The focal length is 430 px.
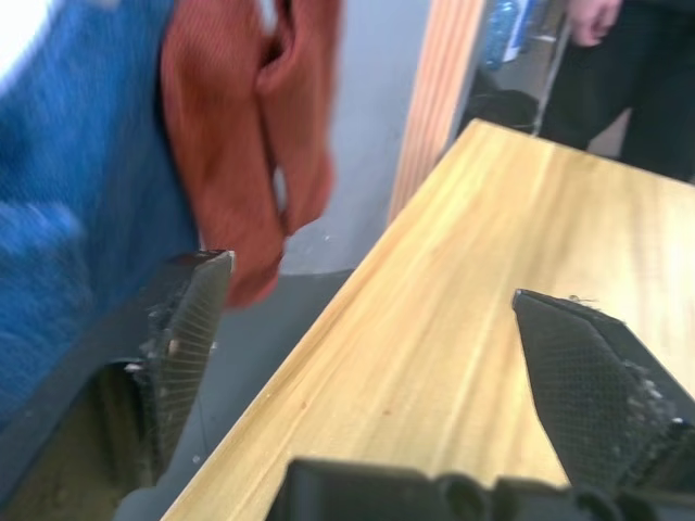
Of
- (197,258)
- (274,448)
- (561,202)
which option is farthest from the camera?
(561,202)

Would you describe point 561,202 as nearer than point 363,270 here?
No

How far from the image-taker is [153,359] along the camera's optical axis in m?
0.06

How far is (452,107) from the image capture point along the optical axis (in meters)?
0.44

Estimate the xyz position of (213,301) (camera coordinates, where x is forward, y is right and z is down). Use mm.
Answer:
(91, -29, 9)

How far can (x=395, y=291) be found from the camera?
26.6 centimetres

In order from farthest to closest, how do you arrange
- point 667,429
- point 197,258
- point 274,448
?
point 274,448, point 197,258, point 667,429

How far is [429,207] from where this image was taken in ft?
1.10

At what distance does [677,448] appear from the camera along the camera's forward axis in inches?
2.43

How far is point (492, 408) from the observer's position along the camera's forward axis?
0.729ft

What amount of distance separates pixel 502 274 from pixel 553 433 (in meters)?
0.21

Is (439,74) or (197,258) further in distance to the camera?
(439,74)

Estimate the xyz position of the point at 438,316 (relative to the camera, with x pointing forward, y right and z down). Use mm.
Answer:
(257, 54, 35)

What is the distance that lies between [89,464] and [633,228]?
15.67 inches

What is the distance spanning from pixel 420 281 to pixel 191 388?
21.0cm

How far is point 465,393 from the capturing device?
0.746 ft

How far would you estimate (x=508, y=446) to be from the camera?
0.21 metres

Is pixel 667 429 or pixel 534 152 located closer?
pixel 667 429

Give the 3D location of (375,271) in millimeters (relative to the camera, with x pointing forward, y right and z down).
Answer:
(275, 17, 9)

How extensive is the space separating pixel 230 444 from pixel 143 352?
14.7cm

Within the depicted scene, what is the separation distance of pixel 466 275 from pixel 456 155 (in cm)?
15.9

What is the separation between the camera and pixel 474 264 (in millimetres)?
293

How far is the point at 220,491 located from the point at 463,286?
7.13 inches
